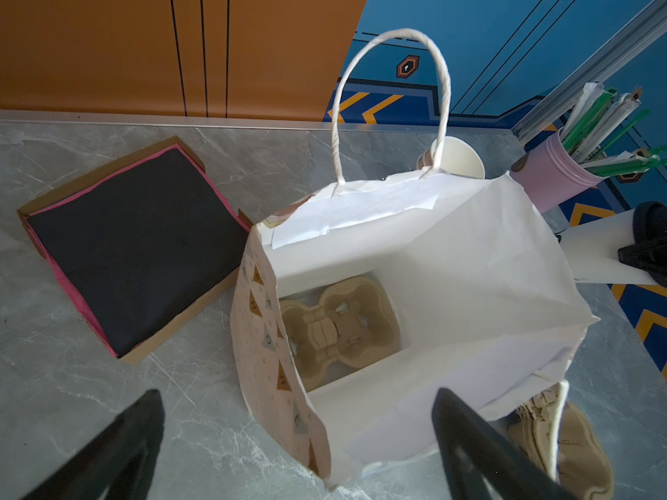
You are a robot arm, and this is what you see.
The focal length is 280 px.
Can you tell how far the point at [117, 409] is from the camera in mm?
287mm
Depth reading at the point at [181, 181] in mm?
369mm
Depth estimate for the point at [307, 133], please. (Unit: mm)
548mm
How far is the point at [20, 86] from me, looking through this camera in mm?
357mm
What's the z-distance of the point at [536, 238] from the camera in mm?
242mm
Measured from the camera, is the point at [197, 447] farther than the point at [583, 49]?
no
